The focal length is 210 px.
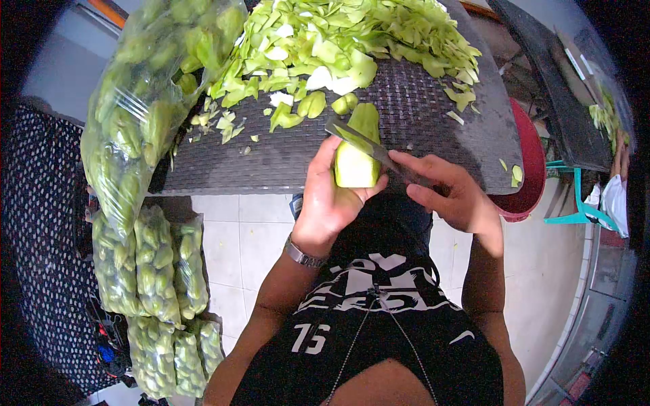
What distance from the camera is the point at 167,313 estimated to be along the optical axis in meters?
0.71

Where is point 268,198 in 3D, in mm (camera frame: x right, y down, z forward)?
(-299, -16, 1107)

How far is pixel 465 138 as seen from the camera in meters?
0.32

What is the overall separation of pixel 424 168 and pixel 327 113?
212 mm

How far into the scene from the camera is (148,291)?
2.189 feet

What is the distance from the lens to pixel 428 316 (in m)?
0.22

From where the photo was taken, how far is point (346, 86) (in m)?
0.35

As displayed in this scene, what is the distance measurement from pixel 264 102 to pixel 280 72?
7.3 cm

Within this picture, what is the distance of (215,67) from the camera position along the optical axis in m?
0.36

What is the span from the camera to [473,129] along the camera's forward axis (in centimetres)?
31.8

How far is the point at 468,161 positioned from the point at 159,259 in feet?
4.00

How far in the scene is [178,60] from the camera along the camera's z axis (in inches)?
10.20

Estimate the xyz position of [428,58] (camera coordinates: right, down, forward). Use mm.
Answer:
(218, -299, 319)

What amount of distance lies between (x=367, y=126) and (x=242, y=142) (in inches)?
9.82

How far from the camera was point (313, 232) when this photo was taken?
0.28 m

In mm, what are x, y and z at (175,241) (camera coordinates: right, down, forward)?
(-810, 218, 916)

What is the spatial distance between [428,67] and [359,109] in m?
0.22

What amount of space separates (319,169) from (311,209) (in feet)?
0.18
